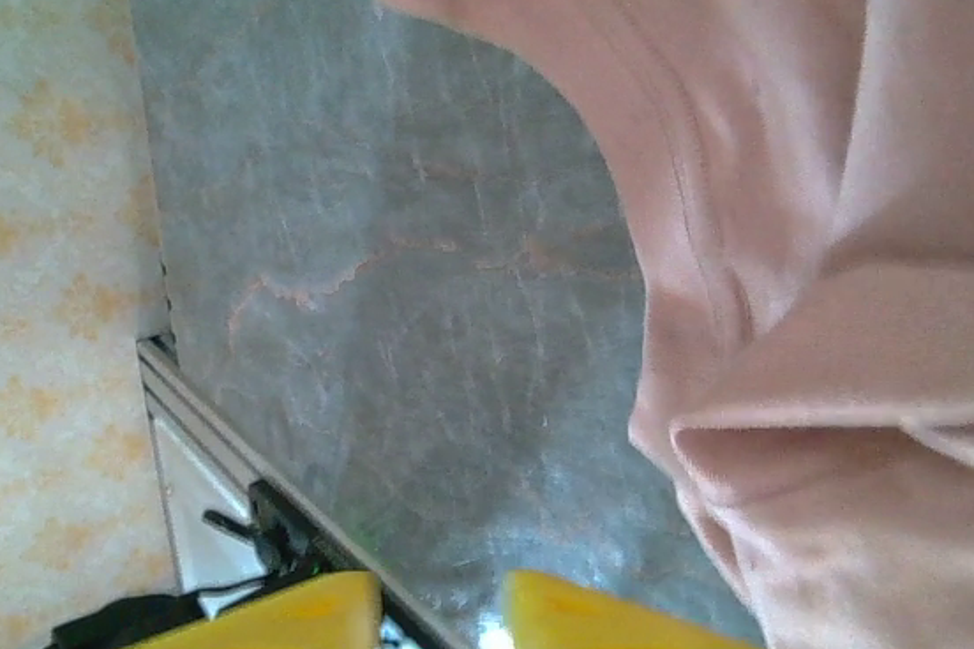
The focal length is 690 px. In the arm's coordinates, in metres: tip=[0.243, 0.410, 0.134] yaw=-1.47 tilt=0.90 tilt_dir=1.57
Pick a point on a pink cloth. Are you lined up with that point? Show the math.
Pink cloth: at (780, 83)
Spot straight below the gripper: (731, 431)
Offset right in the image ≈ -0.019 m (measured parallel to the ground, though from here the point appears right of the landing spot)
Offset up in the image ≈ 0.064 m
Image right, in the arm's axes = (cos(yaw), sin(yaw)) = (cos(-1.47), sin(-1.47)) = (0.101, -0.995)
Image up, in the arm's axes = (-sin(yaw), cos(yaw)) = (0.995, 0.101)
Move = offset right * image right + offset up * image up = -0.019 * (0.101, -0.995) + 0.064 * (0.995, 0.101) = (0.062, 0.025) m
New position = tip + move = (0.243, 0.410) + (0.062, 0.025) = (0.305, 0.435) m
Distance to move = sqrt(0.062^2 + 0.025^2) = 0.067 m
Lined up (within 0.02 m)? 0.067 >= 0.02, so no
